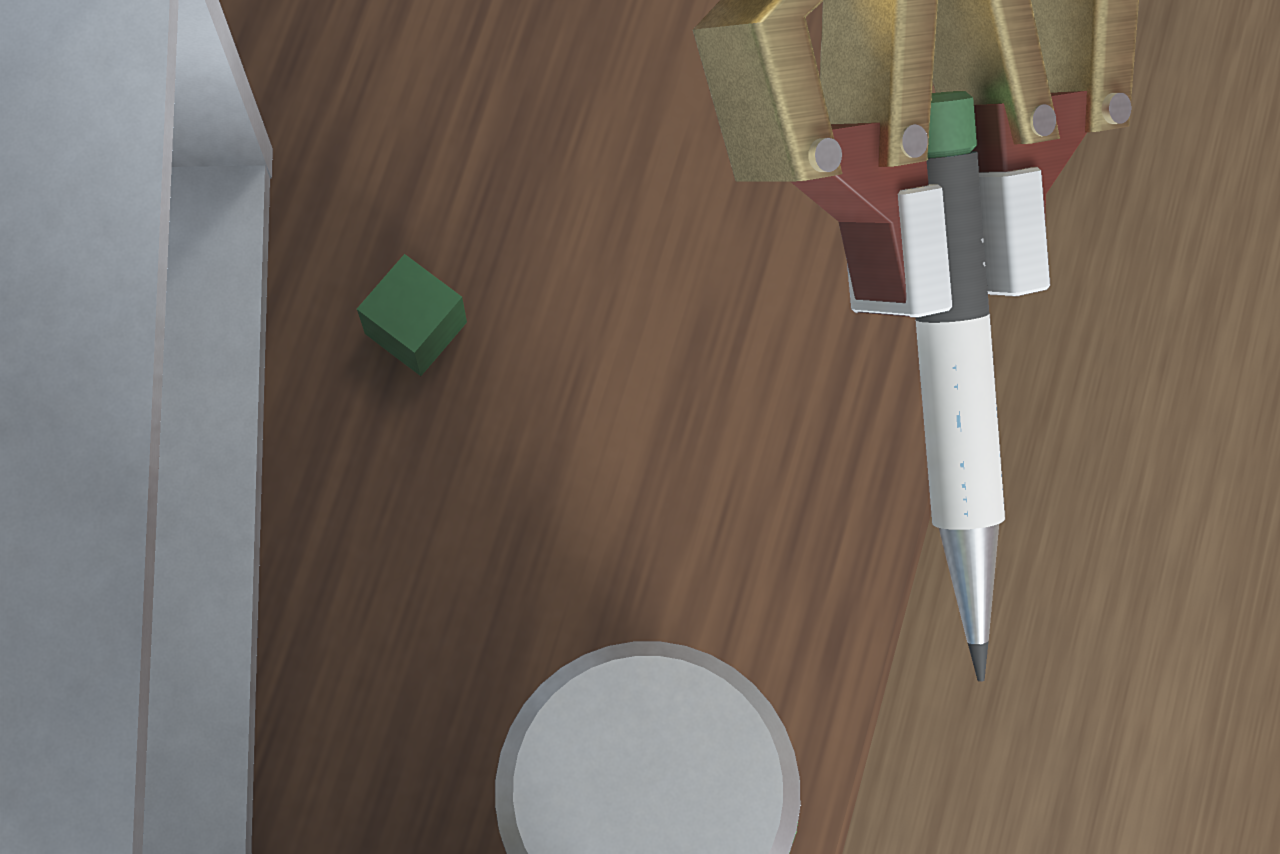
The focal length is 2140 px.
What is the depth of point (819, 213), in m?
0.63
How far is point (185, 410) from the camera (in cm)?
60.0
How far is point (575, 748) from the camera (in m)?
0.46
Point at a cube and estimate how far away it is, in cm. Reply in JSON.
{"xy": [412, 314], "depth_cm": 59.7}
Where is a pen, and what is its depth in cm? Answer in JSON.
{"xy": [962, 380], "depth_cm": 31.0}
